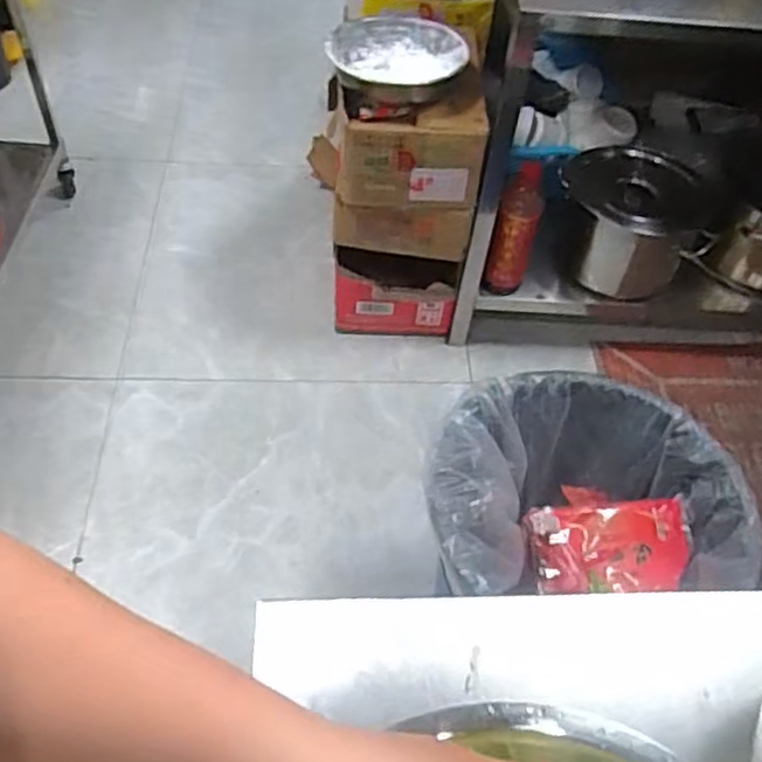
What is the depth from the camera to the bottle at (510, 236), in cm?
158.9
